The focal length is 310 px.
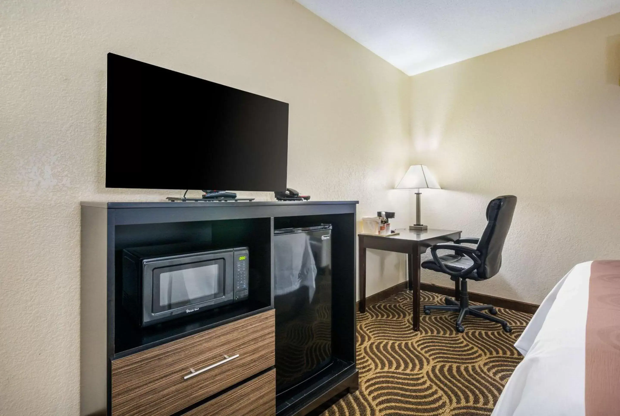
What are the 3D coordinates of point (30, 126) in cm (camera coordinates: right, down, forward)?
(-107, -31, 120)

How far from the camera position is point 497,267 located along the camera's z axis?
8.22 ft

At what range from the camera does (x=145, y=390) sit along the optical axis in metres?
0.98

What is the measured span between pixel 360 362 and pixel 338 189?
130 centimetres

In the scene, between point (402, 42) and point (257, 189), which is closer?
point (257, 189)

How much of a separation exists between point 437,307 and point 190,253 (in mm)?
2282

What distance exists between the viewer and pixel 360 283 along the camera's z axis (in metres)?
2.80

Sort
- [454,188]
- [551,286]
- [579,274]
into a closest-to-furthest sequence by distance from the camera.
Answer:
[579,274], [551,286], [454,188]

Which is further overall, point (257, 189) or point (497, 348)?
point (497, 348)

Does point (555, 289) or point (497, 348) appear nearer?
point (555, 289)

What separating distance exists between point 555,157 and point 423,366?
210 centimetres

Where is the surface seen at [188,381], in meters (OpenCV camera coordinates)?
(-0.42, 0.59, 1.07)

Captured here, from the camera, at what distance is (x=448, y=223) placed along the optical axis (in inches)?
129

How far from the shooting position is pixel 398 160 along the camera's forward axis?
11.0ft

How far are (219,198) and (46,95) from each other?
774 millimetres

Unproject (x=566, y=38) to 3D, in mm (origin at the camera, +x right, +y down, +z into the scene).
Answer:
(2136, -1411, 2594)

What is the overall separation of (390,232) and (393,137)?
111 centimetres

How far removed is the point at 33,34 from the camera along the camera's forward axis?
120 centimetres

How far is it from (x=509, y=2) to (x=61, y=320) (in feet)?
10.6

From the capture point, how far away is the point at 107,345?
0.92 m

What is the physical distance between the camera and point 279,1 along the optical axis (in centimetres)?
211

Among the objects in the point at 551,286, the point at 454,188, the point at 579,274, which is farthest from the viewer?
the point at 454,188

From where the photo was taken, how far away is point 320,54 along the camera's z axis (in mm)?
2424
